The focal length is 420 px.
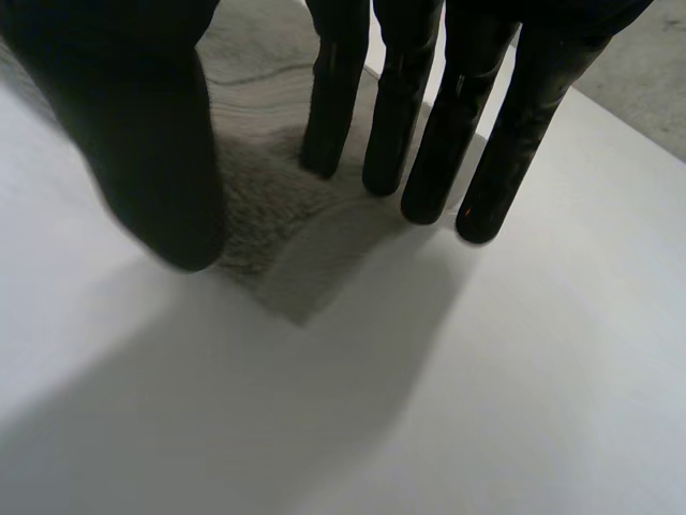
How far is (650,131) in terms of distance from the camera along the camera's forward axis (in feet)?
1.777

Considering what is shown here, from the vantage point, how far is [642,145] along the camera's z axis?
490 mm

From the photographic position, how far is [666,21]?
0.489 metres
